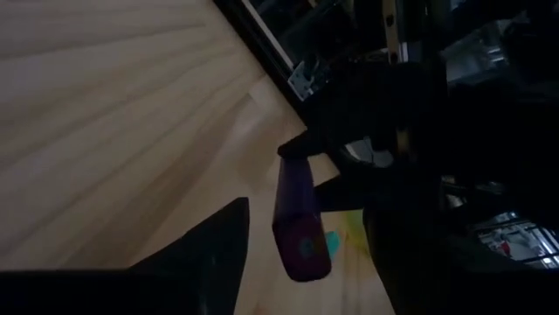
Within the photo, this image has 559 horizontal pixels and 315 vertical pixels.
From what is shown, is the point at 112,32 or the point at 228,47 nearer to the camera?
the point at 112,32

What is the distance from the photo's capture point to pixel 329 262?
9.1cm

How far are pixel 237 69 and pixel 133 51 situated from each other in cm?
18.3

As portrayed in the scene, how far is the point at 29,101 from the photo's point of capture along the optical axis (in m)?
0.178

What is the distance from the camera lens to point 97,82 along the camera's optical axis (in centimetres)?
22.5

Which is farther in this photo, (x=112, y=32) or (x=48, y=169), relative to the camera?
(x=112, y=32)

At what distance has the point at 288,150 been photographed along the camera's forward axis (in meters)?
0.146

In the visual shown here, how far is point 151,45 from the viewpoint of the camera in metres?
0.300

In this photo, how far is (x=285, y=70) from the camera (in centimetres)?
55.9

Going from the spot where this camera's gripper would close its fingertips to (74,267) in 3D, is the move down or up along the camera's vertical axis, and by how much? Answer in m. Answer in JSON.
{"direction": "down", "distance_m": 0.041}

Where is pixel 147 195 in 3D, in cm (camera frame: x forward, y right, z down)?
(21.4, -10.2, 2.7)

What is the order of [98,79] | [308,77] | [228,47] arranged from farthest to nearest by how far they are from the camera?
[308,77] → [228,47] → [98,79]

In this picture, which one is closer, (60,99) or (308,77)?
(60,99)

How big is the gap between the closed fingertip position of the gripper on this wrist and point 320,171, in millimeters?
407

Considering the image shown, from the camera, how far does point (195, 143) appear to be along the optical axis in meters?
0.284

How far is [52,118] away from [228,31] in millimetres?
352

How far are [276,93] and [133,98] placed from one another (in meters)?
0.305

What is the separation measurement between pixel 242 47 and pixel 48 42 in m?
0.319

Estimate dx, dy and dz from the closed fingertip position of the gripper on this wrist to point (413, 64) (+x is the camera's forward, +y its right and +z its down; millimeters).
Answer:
(30, 56, -67)

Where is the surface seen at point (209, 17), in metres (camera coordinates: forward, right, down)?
(0.442, -0.113, -0.224)

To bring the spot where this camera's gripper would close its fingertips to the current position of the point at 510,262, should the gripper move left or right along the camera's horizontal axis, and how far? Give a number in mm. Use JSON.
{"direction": "right", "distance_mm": 38}

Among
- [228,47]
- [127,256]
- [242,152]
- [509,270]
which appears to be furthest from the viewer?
[228,47]

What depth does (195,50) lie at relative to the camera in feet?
1.195

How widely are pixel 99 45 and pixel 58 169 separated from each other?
0.127 meters

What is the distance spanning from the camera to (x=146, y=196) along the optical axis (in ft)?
0.700

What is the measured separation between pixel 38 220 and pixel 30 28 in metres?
0.143

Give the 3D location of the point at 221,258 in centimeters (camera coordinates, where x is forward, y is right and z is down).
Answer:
(7.2, -1.5, 2.5)
